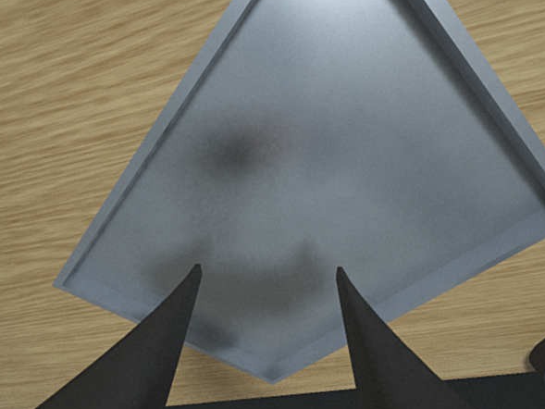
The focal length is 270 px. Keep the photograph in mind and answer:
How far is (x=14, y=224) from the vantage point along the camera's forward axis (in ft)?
0.62

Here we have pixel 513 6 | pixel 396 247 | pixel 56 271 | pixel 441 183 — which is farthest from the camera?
pixel 56 271

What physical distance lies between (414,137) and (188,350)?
27.1 cm

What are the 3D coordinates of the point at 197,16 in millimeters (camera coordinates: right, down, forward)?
(-34, -85, 120)

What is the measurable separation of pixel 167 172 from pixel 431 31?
0.15m

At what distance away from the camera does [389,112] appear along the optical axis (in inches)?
5.41

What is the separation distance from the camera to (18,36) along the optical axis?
126 millimetres

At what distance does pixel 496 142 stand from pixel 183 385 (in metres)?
0.36

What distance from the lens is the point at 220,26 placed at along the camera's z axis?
107 millimetres

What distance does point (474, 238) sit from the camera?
0.18 metres

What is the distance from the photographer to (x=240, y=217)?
0.18 meters

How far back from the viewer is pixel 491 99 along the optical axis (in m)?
0.12

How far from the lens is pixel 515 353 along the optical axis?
0.847 ft

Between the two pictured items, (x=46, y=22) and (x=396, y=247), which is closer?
(x=46, y=22)

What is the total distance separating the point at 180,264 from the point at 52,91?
0.13m

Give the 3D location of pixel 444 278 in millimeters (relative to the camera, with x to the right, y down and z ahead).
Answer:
(121, 51, 190)

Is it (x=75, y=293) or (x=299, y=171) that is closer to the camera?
(x=299, y=171)
